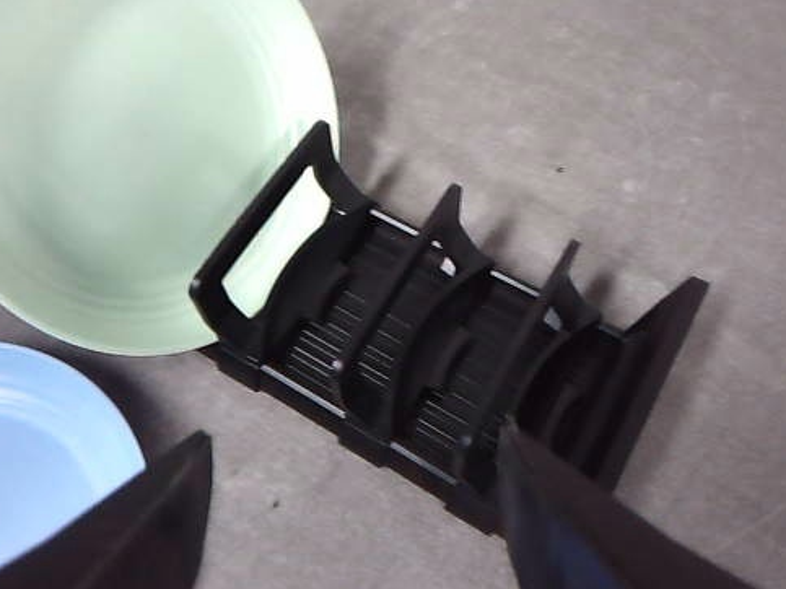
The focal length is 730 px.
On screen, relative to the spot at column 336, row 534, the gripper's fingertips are higher.
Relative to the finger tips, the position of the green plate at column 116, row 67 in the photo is higher.
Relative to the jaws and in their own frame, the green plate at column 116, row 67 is 0.11 metres left, 0.04 metres up and 0.24 metres forward.
